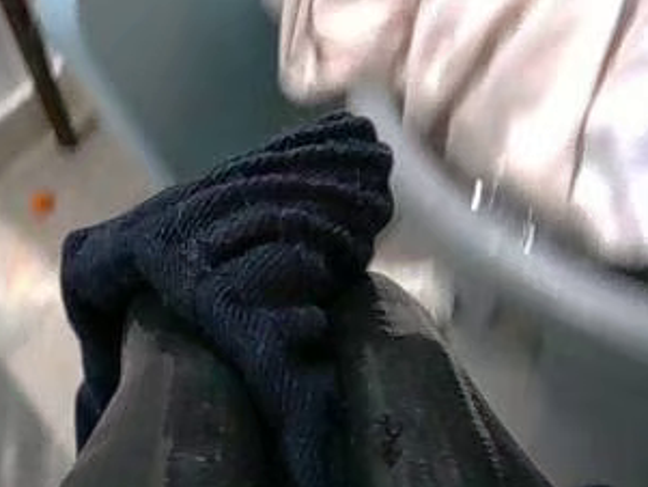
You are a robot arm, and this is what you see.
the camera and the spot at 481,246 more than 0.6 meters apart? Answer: Nope.
